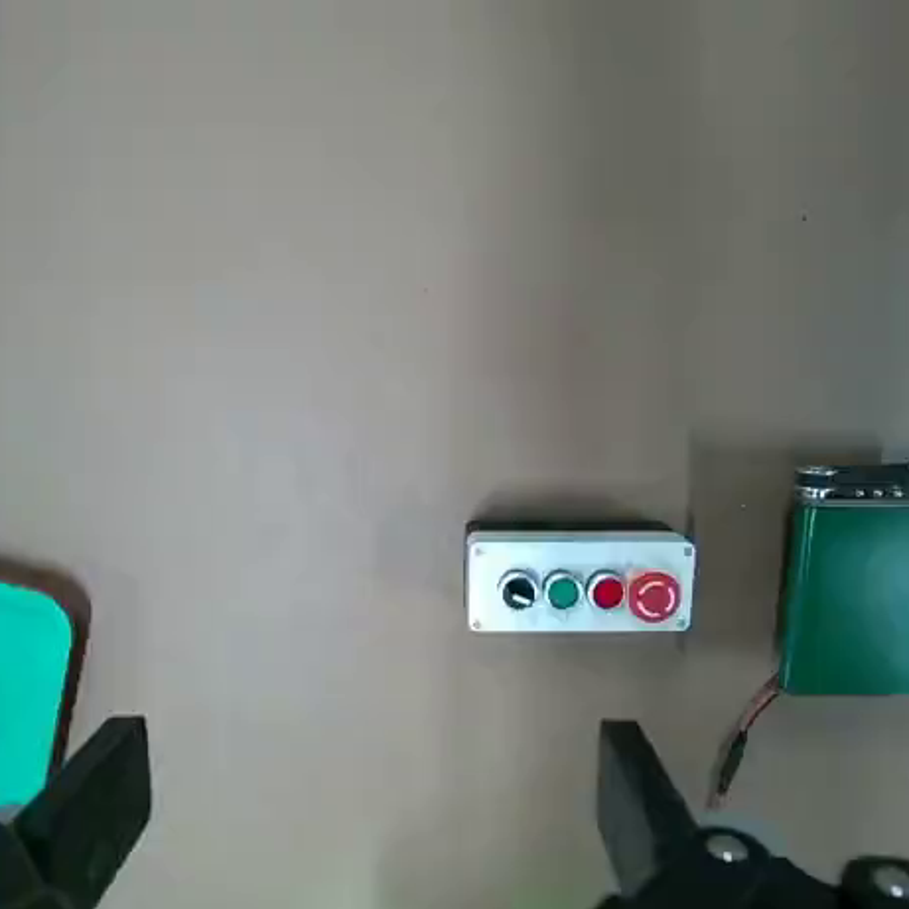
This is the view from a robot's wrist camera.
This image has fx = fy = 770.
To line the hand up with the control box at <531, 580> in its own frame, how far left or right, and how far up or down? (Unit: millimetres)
85 mm right, then 74 mm down
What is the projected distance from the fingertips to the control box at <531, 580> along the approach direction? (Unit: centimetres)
roughly 41.3 cm
